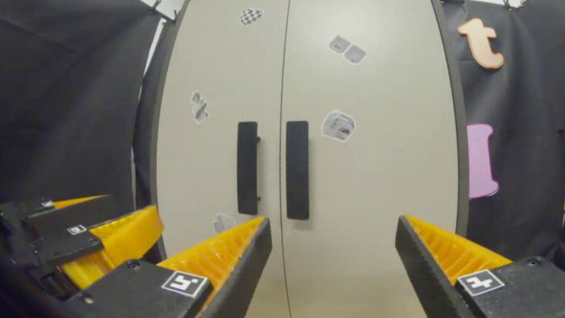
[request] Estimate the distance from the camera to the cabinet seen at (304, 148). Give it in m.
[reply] 0.318 m
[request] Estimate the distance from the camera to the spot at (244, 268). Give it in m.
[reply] 0.113 m
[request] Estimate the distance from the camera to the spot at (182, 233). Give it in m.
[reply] 0.427 m
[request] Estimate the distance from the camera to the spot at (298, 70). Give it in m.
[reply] 0.360 m
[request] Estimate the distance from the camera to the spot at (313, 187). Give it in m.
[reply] 0.346 m
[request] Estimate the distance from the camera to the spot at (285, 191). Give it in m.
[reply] 0.365 m
